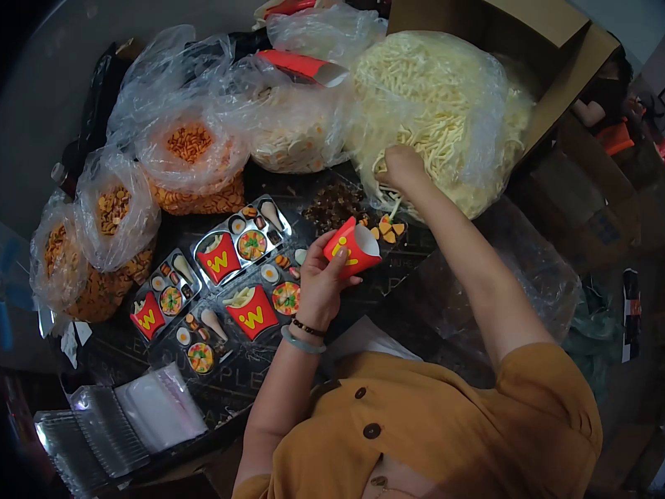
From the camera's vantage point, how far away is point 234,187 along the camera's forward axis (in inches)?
19.17

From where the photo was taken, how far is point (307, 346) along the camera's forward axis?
32.8 cm

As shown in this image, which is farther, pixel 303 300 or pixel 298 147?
pixel 298 147

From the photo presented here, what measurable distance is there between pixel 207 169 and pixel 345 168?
319 millimetres

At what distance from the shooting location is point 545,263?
0.711 m

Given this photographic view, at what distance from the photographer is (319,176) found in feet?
1.716

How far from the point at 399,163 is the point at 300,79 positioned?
0.999 ft

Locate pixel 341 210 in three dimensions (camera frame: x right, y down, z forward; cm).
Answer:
(1.7, -7.3, 47.7)

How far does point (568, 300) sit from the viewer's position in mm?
607

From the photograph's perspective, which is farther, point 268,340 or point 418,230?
point 418,230

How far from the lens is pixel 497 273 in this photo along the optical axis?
0.285 metres

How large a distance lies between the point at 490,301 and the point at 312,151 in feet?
1.307

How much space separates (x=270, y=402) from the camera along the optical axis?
0.314m

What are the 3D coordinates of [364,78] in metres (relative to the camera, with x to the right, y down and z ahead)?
(0.055, -0.351, 0.437)

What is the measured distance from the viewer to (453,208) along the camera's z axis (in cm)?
35.5

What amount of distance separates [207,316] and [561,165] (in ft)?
3.784

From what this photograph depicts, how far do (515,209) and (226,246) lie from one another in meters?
0.904

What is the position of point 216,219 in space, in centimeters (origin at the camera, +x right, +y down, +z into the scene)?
(-24.7, -6.2, 49.9)

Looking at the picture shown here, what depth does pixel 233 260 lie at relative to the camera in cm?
44.8

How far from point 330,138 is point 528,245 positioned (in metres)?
0.810

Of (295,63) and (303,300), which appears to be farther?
(295,63)
